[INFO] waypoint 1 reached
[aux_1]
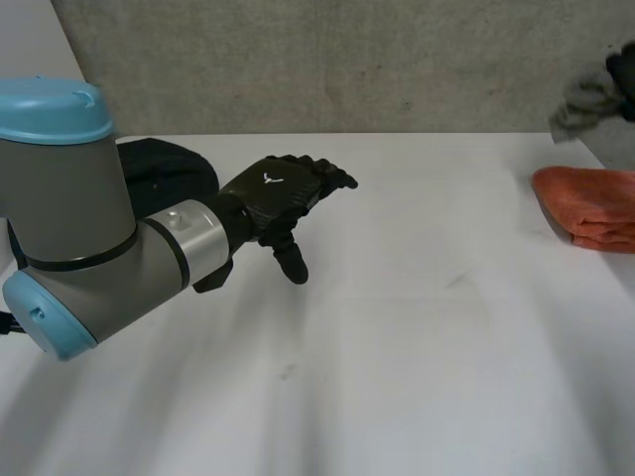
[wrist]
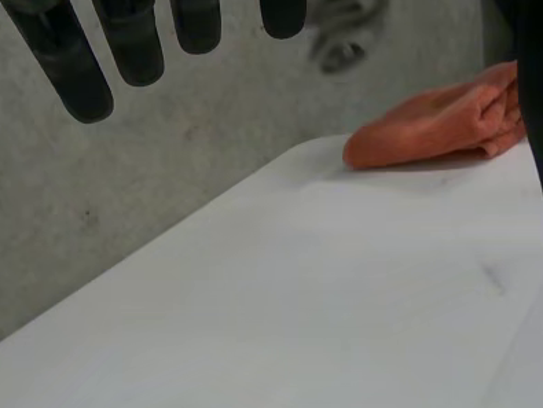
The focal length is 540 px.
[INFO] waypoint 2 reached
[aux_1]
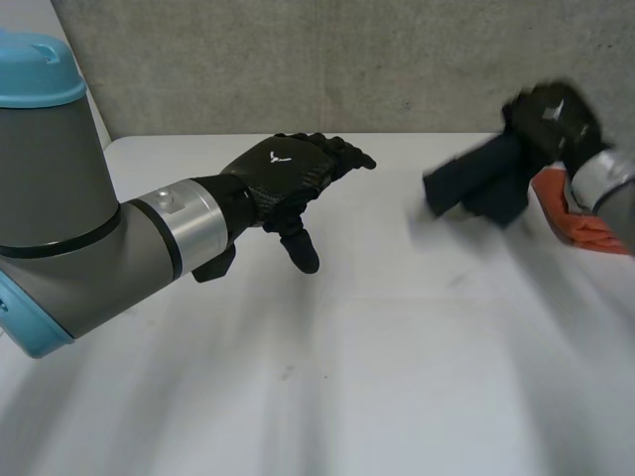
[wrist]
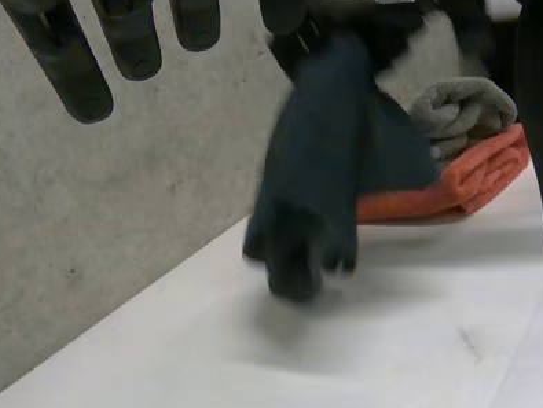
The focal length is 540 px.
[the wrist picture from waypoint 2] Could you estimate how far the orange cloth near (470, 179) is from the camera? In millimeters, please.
602
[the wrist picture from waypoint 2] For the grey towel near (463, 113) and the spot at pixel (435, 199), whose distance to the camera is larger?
grey towel near (463, 113)
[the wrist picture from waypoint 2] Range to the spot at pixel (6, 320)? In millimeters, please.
645
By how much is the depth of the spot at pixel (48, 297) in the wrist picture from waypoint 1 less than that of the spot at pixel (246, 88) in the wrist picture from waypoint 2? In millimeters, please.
302
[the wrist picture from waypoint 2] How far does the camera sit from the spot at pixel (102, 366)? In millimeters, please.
590
